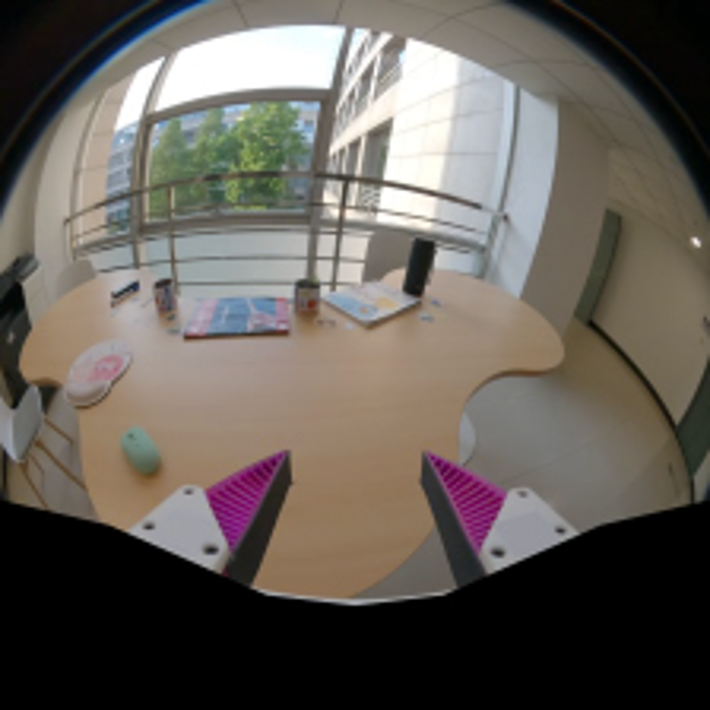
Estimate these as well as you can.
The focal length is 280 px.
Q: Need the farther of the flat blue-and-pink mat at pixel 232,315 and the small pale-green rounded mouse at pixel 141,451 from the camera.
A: flat blue-and-pink mat
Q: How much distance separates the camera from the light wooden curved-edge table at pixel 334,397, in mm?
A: 520
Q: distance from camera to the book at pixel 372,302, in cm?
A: 85.9
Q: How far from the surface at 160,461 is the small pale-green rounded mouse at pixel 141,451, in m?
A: 0.039
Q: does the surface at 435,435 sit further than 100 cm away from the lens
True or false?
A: False
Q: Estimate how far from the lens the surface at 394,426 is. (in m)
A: 0.483
